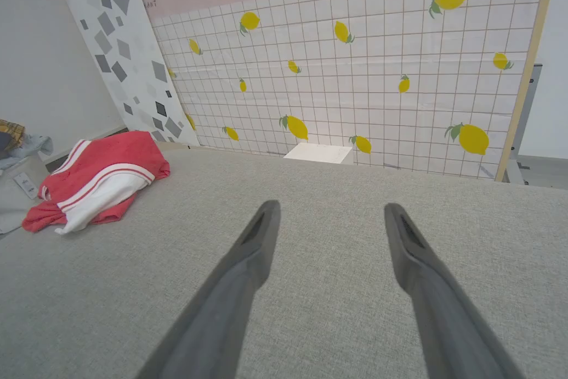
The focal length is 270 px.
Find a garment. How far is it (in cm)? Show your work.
Position in the image: (114, 164)
Edge pixels: (51, 224), (149, 134)
Apparent size = √((149 − 51)² + (224 − 134)²) = 133 px
True size ≈ 19.3 cm
Depth = focal length × true size ÷ apparent size = 270 × 19.3 ÷ 133 = 39.2 cm
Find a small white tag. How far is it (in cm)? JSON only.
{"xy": [21, 179], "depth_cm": 109.8}
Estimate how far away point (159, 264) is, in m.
0.279
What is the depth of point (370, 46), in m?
0.764
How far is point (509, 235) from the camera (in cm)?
26.0
